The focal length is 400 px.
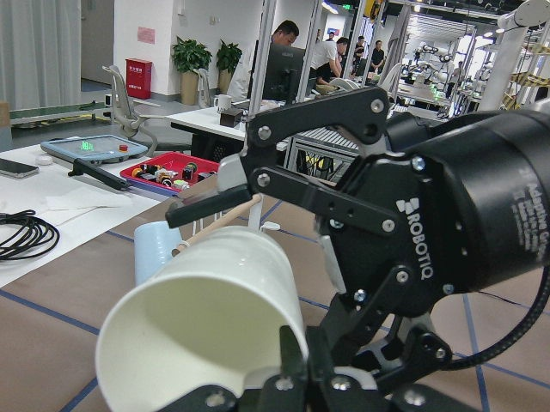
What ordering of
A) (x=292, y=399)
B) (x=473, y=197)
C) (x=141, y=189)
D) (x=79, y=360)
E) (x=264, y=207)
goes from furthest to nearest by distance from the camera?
(x=141, y=189) > (x=264, y=207) > (x=79, y=360) > (x=473, y=197) > (x=292, y=399)

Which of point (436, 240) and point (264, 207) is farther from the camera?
point (264, 207)

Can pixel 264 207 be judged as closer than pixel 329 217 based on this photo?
No

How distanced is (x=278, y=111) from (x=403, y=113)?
0.240ft

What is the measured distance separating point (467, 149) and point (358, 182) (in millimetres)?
47

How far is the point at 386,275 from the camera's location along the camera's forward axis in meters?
0.183

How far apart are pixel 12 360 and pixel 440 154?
0.544 metres

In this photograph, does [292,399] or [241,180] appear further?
[241,180]

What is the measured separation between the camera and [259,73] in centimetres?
125.5

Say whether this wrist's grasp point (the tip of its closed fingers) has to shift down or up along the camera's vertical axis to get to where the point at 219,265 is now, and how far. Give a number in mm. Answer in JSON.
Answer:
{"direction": "up", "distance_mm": 35}

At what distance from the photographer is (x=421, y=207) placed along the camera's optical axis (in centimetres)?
17.7

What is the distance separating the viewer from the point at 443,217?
17.3 cm

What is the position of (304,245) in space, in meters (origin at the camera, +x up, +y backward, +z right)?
(-0.084, -0.898, 0.062)

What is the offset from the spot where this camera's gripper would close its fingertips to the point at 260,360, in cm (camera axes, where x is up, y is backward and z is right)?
(-1.5, -2.8, -2.0)

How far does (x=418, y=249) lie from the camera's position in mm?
182

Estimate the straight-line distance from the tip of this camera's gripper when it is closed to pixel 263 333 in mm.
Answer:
40

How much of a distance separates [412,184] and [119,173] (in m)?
1.193

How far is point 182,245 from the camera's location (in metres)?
0.450

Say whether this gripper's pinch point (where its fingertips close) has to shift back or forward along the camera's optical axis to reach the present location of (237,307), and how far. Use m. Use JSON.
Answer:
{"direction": "forward", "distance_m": 0.049}

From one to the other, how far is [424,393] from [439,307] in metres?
0.726

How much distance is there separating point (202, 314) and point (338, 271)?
0.245ft

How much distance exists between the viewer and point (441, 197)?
0.171 m

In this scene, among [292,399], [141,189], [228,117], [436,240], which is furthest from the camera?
[228,117]

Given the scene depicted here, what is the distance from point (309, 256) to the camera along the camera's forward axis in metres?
0.856

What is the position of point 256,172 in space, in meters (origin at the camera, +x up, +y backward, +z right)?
(0.014, -0.163, -0.008)

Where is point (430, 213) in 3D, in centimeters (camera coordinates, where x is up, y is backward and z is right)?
(-0.2, -17.8, 6.8)

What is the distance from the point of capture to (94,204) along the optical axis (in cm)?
105.7
